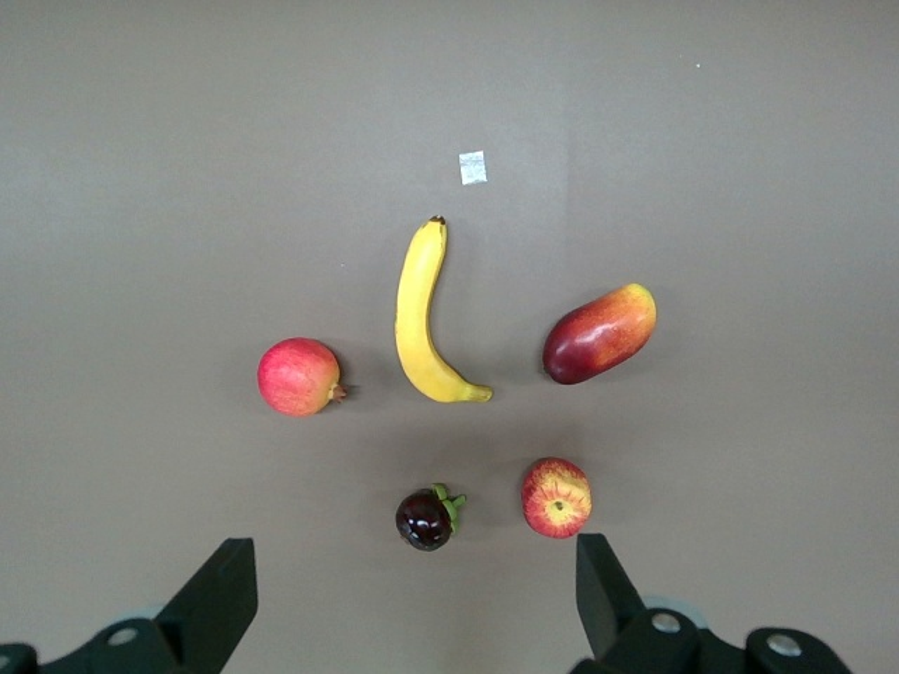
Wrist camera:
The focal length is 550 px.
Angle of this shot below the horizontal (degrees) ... 79
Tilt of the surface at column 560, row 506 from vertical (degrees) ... 80
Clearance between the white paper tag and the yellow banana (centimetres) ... 4.2
